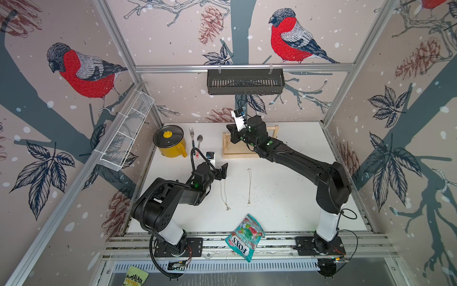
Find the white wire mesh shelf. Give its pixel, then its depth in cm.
(114, 158), 73.3 cm
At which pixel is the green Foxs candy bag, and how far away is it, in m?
(250, 227), 0.762 m
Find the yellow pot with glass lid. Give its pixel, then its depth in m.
(171, 140), 0.976 m
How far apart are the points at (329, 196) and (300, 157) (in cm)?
13.8
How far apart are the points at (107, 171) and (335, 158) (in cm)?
122.0
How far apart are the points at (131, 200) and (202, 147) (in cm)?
47.9
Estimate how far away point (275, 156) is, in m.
0.62
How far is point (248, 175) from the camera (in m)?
0.98
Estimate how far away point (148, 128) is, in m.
1.13
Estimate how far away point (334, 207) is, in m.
0.48
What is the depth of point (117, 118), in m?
0.77
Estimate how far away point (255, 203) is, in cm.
87.0
